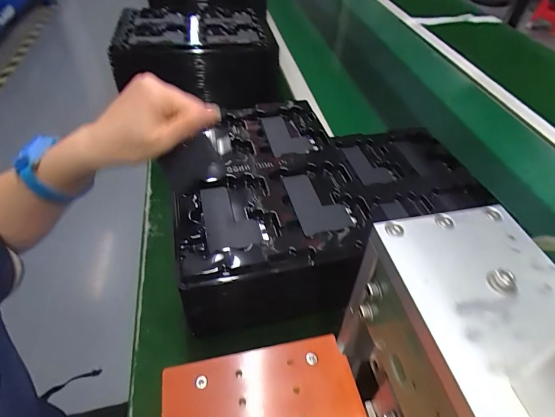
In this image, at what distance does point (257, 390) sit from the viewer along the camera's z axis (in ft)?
0.864

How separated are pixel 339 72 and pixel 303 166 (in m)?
1.013

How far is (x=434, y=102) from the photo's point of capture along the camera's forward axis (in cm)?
104.2

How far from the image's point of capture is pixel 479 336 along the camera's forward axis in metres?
0.154

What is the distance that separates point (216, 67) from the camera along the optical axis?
2.224 feet

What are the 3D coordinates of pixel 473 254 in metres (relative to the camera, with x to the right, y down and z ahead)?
(0.100, 0.024, 0.185)

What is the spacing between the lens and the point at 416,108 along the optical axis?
1116 mm

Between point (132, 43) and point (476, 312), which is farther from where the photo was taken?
point (132, 43)

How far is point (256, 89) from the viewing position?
719 mm

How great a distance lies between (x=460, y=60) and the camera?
0.837 meters

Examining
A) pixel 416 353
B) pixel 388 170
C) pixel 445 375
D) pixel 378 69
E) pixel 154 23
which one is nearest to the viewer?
pixel 445 375

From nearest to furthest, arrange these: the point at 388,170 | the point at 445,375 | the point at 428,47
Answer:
1. the point at 445,375
2. the point at 388,170
3. the point at 428,47

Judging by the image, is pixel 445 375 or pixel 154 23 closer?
pixel 445 375

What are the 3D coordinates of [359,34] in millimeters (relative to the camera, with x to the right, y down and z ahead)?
(230, -489, 1015)

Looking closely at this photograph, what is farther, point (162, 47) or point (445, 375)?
point (162, 47)

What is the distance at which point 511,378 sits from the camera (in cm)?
14.1

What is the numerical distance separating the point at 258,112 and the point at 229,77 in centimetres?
20.9

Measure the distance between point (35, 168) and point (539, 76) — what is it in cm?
116.7

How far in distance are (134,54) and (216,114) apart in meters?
0.395

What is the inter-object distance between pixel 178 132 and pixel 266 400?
0.754 feet

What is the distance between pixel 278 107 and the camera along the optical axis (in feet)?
1.739

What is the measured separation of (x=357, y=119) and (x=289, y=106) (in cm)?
98.8

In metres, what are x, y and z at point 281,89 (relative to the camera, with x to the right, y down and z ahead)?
(0.009, -0.239, 0.725)
